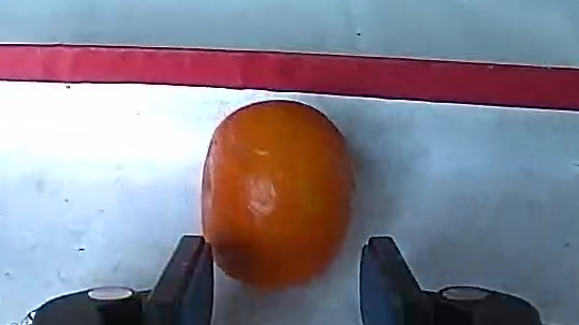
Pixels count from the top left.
How far off is the orange from whoever took this picture?
Answer:
about 177 mm
Jaw opening for the orange?
Answer:
about 34 mm
